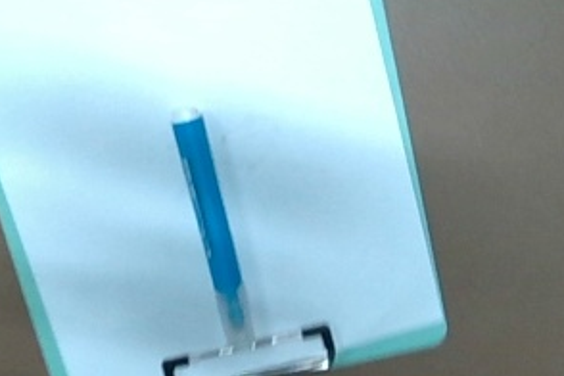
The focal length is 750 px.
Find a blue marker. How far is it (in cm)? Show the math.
Position in the image: (188, 121)
Endpoints: (184, 109), (243, 346)
Apparent size = √((243 - 184)² + (346 - 109)²) = 244 px
True size ≈ 13.4 cm
Distance = focal length × true size / apparent size = 750 × 13.4 / 244 = 41.2 cm
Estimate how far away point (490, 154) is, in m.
0.39
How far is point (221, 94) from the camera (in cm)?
38.5
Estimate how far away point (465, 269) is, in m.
0.40
